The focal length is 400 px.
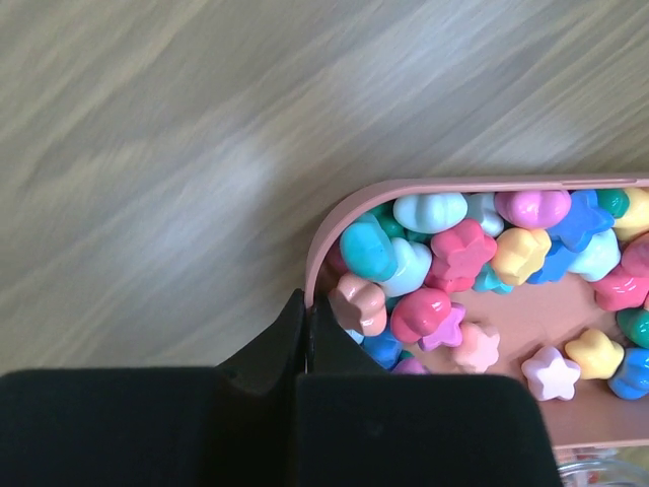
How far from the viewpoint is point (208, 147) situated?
156mm

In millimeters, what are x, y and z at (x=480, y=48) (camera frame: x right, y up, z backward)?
(60, 79, -154)

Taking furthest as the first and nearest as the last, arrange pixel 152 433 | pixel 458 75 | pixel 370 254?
1. pixel 458 75
2. pixel 370 254
3. pixel 152 433

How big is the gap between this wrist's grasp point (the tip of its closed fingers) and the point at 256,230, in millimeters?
39

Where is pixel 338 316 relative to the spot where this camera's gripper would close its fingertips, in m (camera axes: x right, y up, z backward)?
(0.010, -0.005, 0.009)

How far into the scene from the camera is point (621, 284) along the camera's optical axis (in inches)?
6.25

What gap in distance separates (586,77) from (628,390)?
13.3 cm

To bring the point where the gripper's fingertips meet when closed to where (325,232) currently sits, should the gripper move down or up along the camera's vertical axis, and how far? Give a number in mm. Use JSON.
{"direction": "up", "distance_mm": 24}

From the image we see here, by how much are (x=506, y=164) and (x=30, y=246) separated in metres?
0.20

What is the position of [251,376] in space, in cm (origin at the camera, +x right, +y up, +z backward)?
(-1.4, -2.4, -7.3)

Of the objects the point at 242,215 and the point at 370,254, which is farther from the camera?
the point at 242,215

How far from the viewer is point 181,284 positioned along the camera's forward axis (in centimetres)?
16.9

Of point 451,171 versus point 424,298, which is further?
point 451,171

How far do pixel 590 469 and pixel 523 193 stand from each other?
0.545ft

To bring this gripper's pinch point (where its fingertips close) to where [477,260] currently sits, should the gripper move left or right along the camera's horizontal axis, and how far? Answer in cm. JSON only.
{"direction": "right", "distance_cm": 5.8}

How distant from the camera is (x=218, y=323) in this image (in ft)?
0.57

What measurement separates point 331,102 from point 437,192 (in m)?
0.06

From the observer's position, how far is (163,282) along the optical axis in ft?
0.55

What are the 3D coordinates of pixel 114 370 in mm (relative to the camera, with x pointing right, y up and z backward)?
(-19, -11, -35)

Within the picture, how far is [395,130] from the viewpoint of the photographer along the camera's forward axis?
16.0cm

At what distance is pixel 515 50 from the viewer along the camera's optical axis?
156mm

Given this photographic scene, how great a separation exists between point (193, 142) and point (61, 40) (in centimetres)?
5.8

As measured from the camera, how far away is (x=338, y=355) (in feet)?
0.28

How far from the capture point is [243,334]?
6.93 inches

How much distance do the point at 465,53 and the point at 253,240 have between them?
0.11 meters

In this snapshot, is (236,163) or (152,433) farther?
(236,163)

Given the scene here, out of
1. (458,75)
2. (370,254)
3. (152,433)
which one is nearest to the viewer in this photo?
(152,433)
